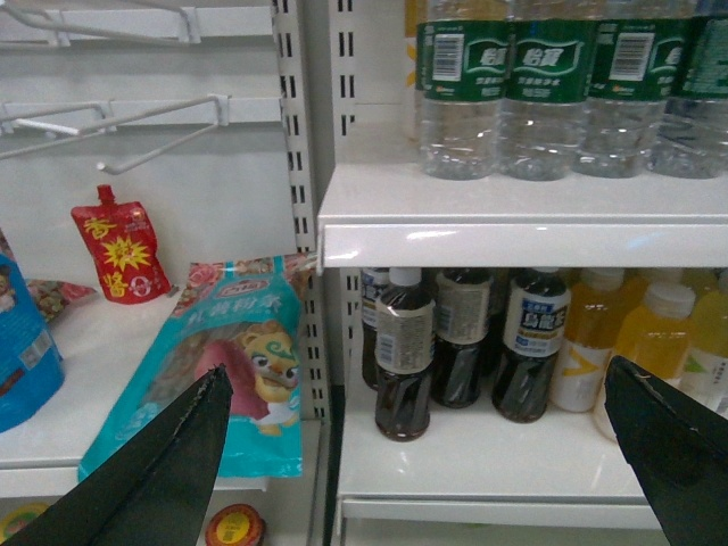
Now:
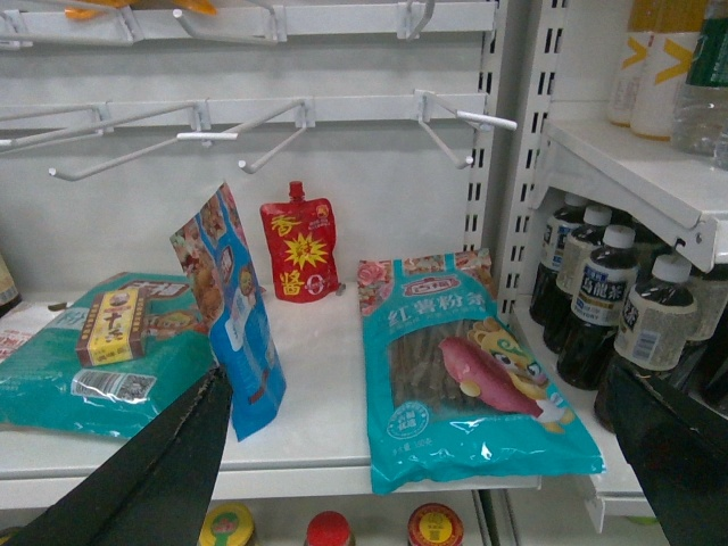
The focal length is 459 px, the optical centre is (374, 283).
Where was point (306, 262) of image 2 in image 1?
[127, 264]
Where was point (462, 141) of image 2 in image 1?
[274, 144]
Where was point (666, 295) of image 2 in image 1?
[396, 298]
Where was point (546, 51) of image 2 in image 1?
[341, 55]
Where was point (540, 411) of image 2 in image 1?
[266, 413]
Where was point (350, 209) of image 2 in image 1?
[177, 212]
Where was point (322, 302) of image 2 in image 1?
[150, 303]
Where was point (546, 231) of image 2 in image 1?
hidden
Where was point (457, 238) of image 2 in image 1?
[289, 240]
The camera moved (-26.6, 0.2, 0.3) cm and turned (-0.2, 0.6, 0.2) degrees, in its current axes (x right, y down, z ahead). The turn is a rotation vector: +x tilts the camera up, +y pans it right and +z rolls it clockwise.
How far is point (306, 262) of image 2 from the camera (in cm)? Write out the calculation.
In image 1: (127, 264)
Lens distortion: small
With the camera's turn undone = (127, 264) rotated by (0.2, -0.6, -0.2) degrees = (121, 263)
Disparity in x = 121 - 306 = -185 px
Pixels from centre = 121 - 374 = -253 px
Depth = (focal length * move right - pixels from centre * move ahead) / disparity = (459 * (-26.6) - (-253) * 0.3) / (-185) = (-12209.4 - (-75.9)) / (-185) = -12133.5 / (-185) = 65.6 cm
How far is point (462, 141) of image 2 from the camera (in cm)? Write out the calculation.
In image 1: (274, 144)
Lens distortion: small
With the camera's turn undone = (274, 144) rotated by (0.2, -0.6, -0.2) degrees = (268, 142)
Disparity in x = 268 - 462 = -194 px
Pixels from centre = 268 - 374 = -106 px
Depth = (focal length * move right - pixels from centre * move ahead) / disparity = (459 * (-26.6) - (-106) * 0.3) / (-194) = (-12209.4 - (-31.8)) / (-194) = -12177.6 / (-194) = 62.8 cm
